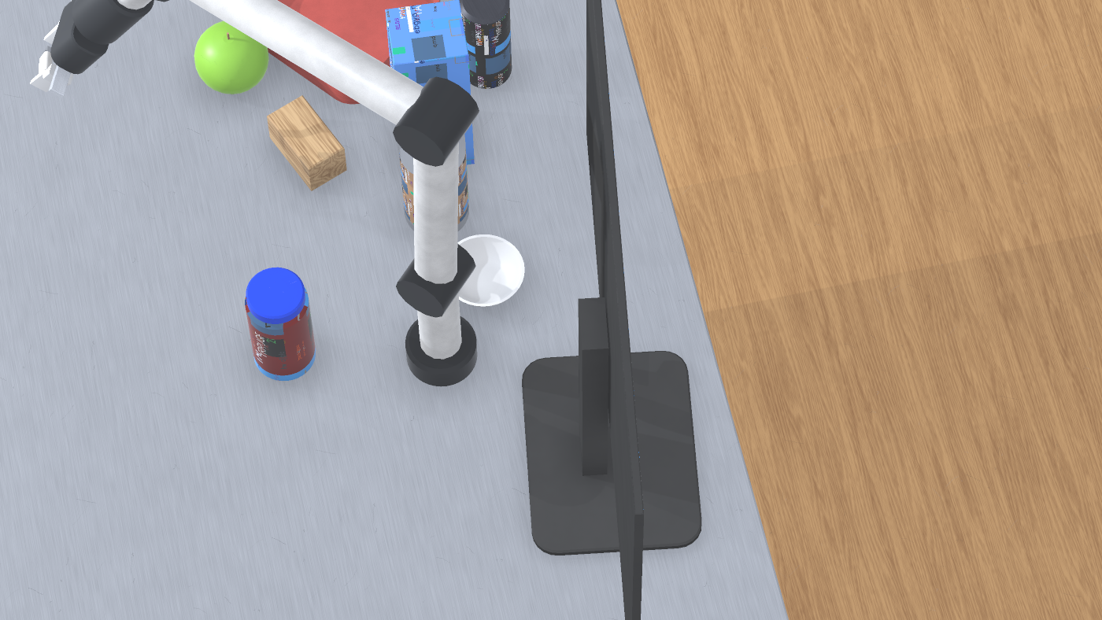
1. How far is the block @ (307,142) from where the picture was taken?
Approximately 3.80 m
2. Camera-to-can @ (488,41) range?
Approximately 3.80 m
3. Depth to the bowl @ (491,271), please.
Approximately 3.78 m
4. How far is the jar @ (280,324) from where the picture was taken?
Approximately 3.62 m
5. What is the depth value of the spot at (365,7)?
Approximately 3.94 m
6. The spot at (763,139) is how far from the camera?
Approximately 4.80 m
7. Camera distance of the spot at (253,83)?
Approximately 3.85 m
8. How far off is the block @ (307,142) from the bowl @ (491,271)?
Approximately 0.24 m
